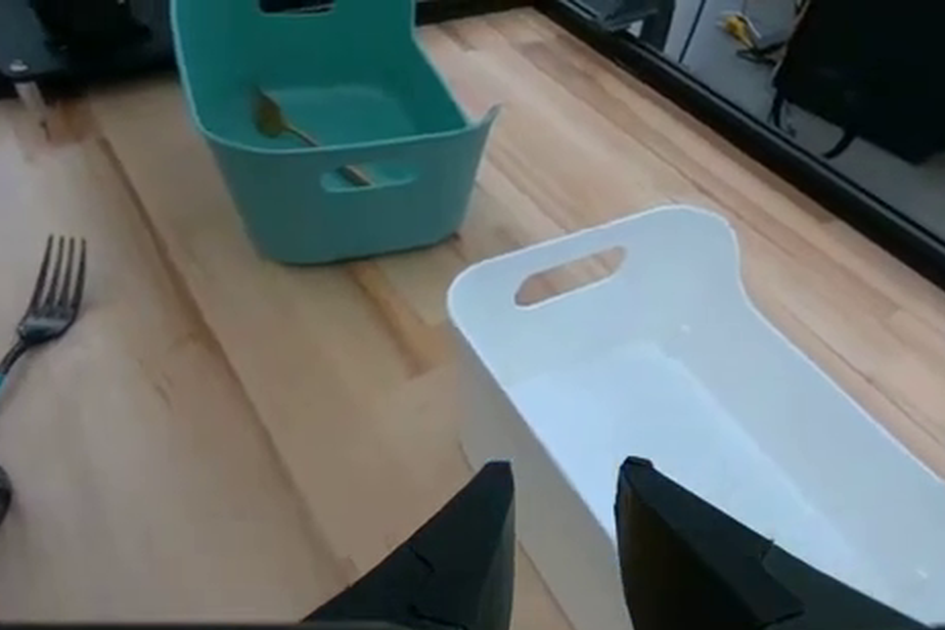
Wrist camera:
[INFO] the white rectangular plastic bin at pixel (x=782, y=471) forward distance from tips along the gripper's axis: 17.0 centimeters
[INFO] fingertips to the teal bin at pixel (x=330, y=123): 40.4 centimeters
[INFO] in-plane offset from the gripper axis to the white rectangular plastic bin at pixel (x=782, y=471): 11.4 centimeters to the right / 9.3 centimeters down
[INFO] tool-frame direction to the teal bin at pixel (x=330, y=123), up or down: up
